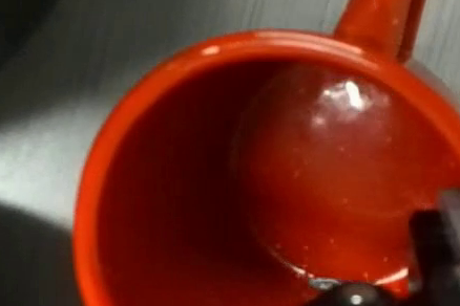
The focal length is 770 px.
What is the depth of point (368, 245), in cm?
20.9
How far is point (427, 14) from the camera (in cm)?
23.1
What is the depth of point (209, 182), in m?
0.201
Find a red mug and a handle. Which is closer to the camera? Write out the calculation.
Red mug: pixel (273, 152), depth ≈ 20.5 cm
Handle: pixel (380, 16), depth ≈ 15.8 cm
Compare the depths: 15.8 < 20.5
Closer: handle
